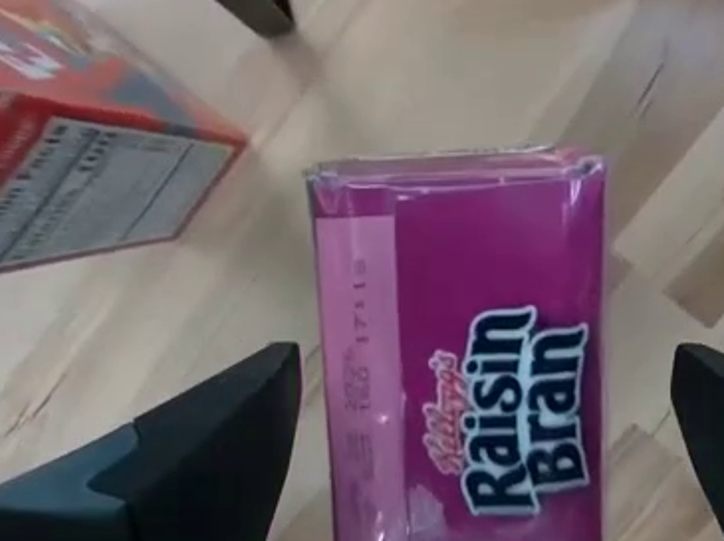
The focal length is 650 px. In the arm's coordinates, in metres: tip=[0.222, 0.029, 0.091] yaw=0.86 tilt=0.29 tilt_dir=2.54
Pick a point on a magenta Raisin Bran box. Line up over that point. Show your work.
Magenta Raisin Bran box: pixel (463, 367)
Where the gripper would land: (496, 375)
Error right in the picture ≈ -0.005 m
Error up in the picture ≈ 0.006 m
Picture right, in the arm's axes = (cos(yaw), sin(yaw)) = (cos(0.86), sin(0.86)) = (0.652, 0.758)
Picture up, in the arm's axes = (-sin(yaw), cos(yaw)) = (-0.758, 0.652)
Move = error right × picture right + error up × picture up = -0.005 × (0.652, 0.758) + 0.006 × (-0.758, 0.652) = (-0.008, 0.000) m
New position = tip + move = (0.222, 0.029) + (-0.008, 0.000) = (0.214, 0.029) m
Distance to move = √((-0.008)² + 0.000²) = 0.008 m
Lined up before moving (within 0.02 m)? 0.008 < 0.02, so yes
